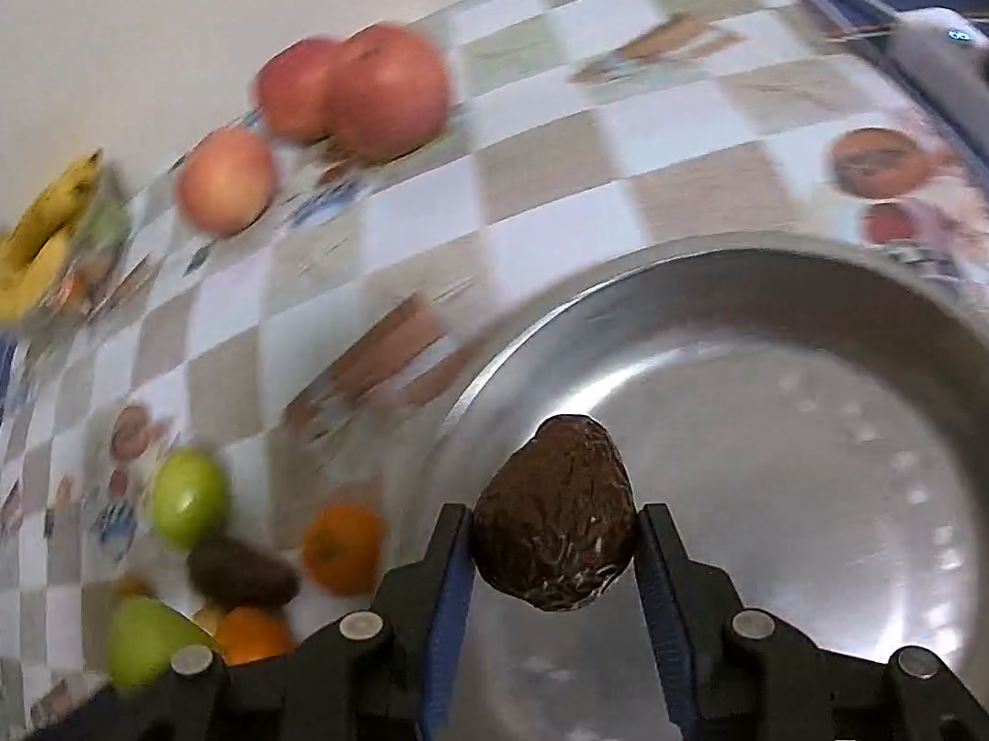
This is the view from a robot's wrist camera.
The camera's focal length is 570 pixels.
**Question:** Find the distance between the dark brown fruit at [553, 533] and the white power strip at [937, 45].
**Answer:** ~29.6 cm

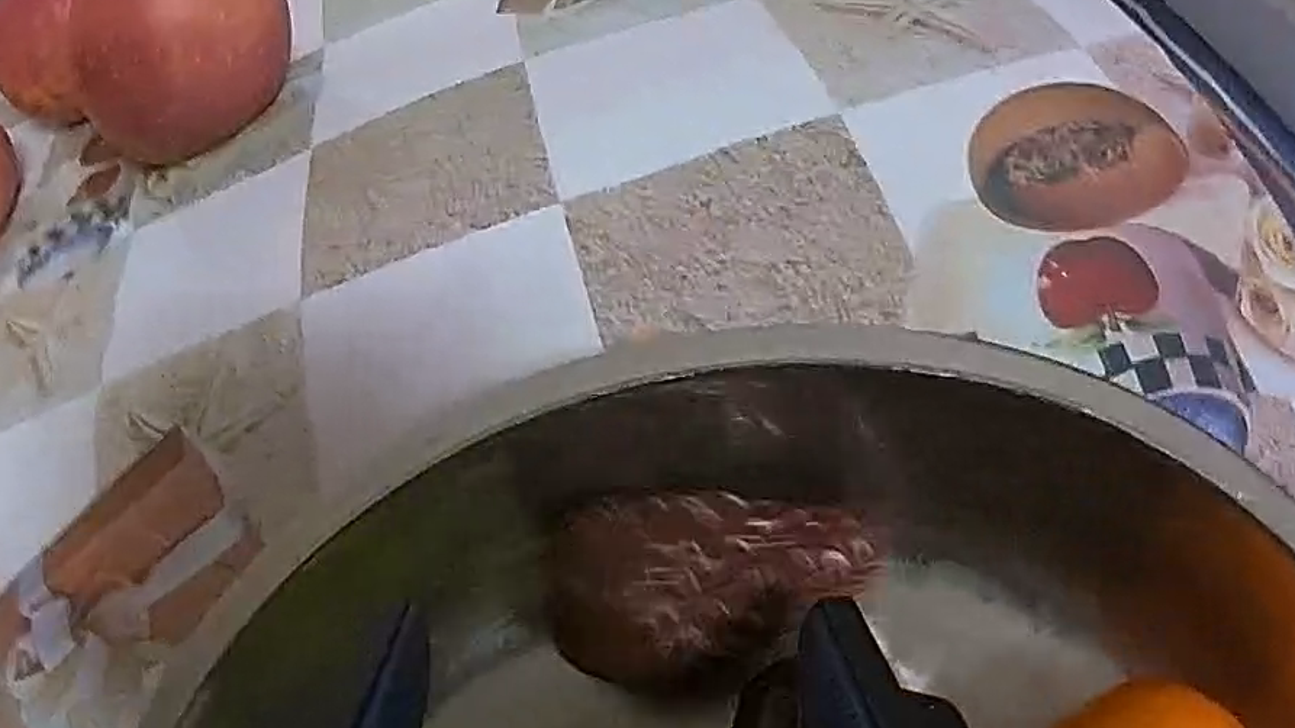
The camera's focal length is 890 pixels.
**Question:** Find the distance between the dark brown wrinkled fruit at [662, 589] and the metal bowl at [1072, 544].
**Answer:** ~6.9 cm

